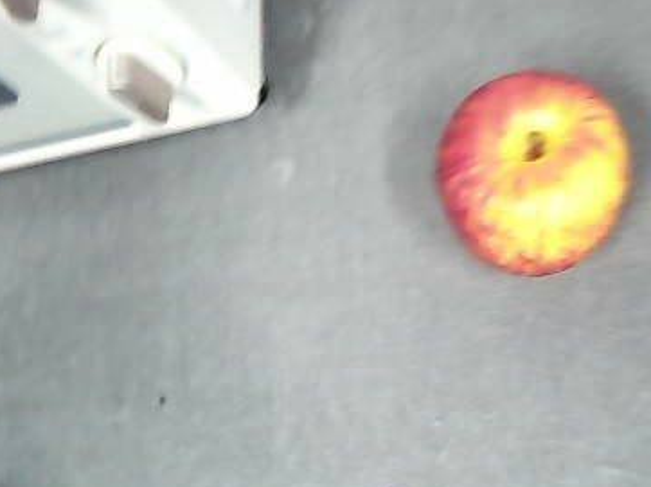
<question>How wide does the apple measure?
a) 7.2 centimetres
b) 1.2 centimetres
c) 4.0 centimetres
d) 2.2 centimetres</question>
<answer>a</answer>
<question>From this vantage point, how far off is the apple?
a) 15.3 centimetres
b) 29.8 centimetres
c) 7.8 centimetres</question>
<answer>b</answer>
